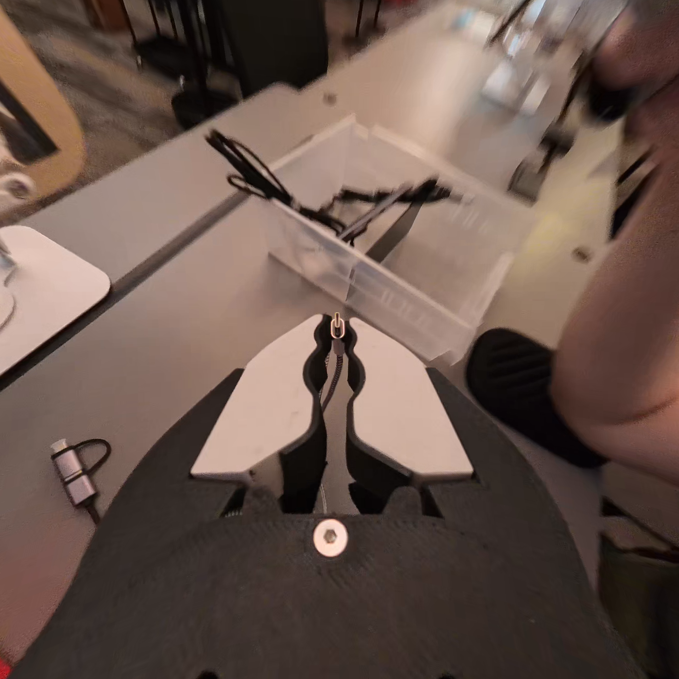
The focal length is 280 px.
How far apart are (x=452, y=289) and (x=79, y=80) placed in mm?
2579

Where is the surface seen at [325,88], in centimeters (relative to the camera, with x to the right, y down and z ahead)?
(-3.4, -61.3, 69.5)

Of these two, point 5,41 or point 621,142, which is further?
point 621,142

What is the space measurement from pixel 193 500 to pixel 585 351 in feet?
1.11

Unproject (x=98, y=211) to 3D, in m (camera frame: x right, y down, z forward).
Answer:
(-0.323, -0.171, 0.382)

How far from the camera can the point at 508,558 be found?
1.87 inches

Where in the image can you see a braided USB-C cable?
[338,368]

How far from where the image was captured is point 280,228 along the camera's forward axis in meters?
0.33

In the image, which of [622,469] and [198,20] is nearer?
[622,469]

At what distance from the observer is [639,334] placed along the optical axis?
0.745 feet

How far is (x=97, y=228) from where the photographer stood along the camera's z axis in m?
0.37

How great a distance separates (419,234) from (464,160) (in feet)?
1.09

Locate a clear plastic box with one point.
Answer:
(371, 272)

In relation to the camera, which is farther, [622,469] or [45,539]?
[622,469]

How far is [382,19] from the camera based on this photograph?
2.85m

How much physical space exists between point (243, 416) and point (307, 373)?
2.4 cm

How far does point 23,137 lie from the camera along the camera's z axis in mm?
209

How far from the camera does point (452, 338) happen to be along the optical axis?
291 millimetres

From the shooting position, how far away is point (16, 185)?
206 mm
